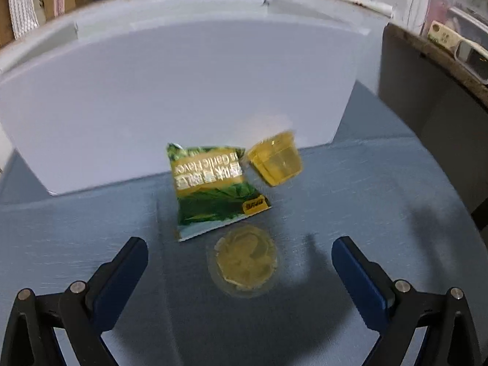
Input: Distance of the green snack packet @ (216, 197) from the lens (cm)? A rough figure will do.
Output: From the lens, the green snack packet @ (216, 197) is about 15 cm away.
Input: How wide do my fingers need to spread to hold the pale yellow cup @ (275, 157) (cm)? A rough figure will do.
Output: The physical width of the pale yellow cup @ (275, 157) comes out to 3 cm.
Input: Give the 3D distance separating the green snack packet @ (216, 197) and the pale yellow cup @ (275, 157). In cm, please. A rough figure will do.
Output: The green snack packet @ (216, 197) and the pale yellow cup @ (275, 157) are 5 cm apart.
